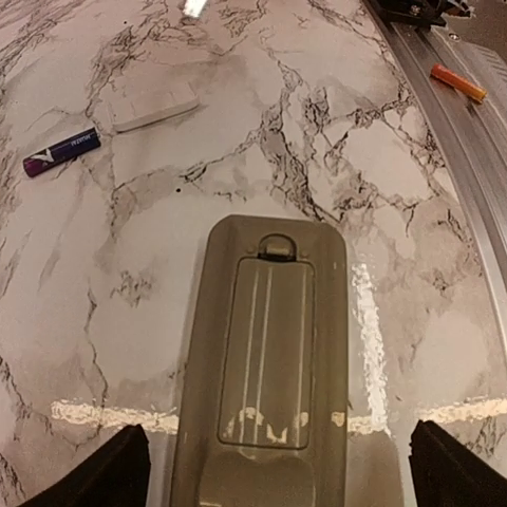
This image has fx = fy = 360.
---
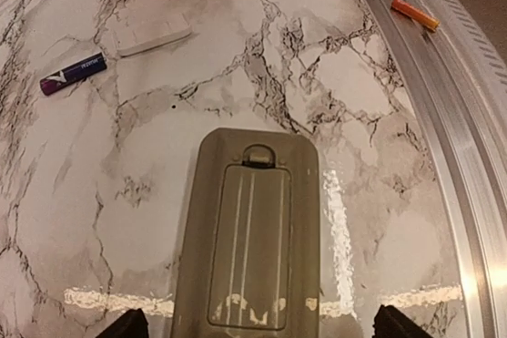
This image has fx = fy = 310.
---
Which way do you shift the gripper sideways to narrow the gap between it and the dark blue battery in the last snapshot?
left
